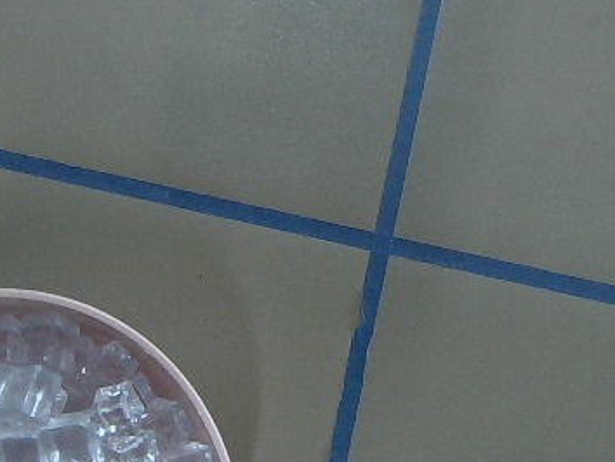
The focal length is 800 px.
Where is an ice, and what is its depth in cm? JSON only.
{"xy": [70, 443], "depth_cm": 35.2}
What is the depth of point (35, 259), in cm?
42.7
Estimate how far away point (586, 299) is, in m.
0.421
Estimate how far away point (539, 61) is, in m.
0.440
